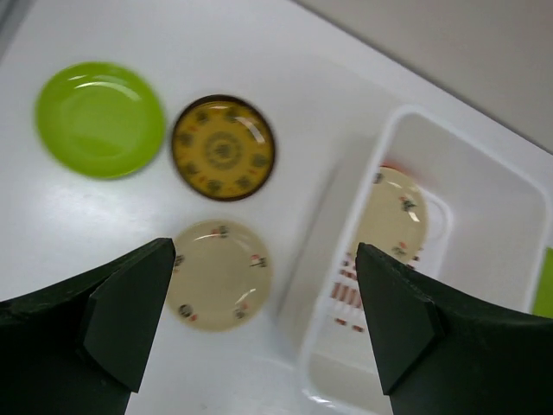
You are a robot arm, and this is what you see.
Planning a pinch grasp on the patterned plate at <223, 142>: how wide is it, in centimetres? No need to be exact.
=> 15 cm.
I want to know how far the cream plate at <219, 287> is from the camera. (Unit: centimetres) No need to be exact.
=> 47 cm.
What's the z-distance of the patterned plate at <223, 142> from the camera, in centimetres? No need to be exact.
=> 48 cm.
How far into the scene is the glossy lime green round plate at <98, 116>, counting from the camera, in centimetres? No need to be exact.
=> 44 cm.
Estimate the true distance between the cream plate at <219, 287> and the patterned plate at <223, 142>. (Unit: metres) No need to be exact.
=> 0.20 m.
